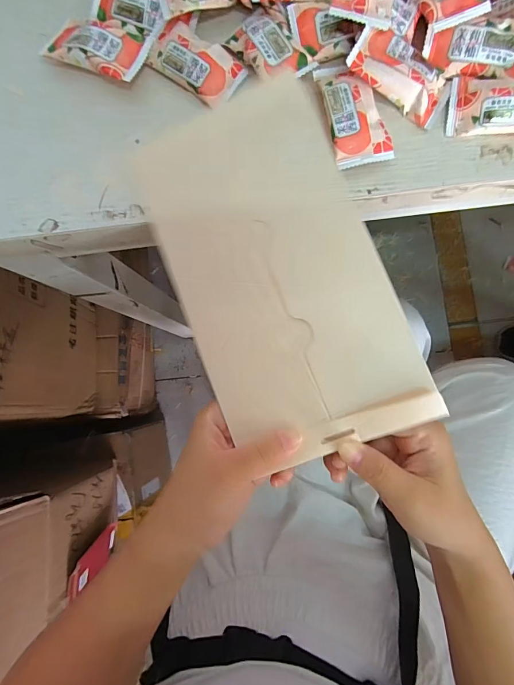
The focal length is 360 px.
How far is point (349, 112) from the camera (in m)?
0.243
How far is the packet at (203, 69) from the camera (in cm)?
25.9
